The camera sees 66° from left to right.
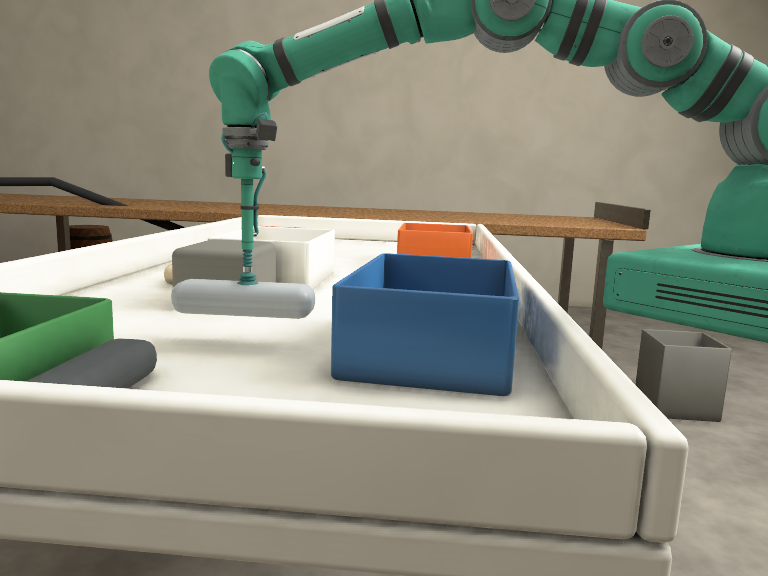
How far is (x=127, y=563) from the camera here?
1594mm

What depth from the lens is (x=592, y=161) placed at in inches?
193.91

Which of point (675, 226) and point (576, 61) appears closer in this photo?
point (576, 61)

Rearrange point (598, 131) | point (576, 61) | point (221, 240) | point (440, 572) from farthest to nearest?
1. point (598, 131)
2. point (221, 240)
3. point (576, 61)
4. point (440, 572)

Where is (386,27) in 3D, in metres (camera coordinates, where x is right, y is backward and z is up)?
(0.003, -0.796, 0.352)

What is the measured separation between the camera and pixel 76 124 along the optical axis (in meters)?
5.270

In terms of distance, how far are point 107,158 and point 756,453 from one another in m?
5.272

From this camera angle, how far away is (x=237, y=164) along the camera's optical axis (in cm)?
86.8

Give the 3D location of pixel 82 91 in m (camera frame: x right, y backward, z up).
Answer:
(-2.664, -5.212, 1.736)

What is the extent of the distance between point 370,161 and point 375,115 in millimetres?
385

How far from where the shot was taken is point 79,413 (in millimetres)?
474

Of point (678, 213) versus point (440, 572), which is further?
point (678, 213)

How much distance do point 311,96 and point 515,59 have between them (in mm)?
1726

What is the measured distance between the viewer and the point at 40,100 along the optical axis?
5261mm

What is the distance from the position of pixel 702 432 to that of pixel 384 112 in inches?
138.17

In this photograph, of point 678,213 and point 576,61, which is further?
point 678,213

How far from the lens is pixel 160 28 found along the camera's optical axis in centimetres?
505.2

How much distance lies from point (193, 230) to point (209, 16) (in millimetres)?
3860

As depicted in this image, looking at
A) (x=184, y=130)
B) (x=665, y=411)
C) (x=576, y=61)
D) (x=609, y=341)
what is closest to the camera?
(x=576, y=61)

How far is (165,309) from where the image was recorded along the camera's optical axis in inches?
45.54

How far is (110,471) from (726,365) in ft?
9.194

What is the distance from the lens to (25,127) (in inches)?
209.38

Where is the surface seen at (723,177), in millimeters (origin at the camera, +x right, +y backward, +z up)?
(2794, -4854, 909)
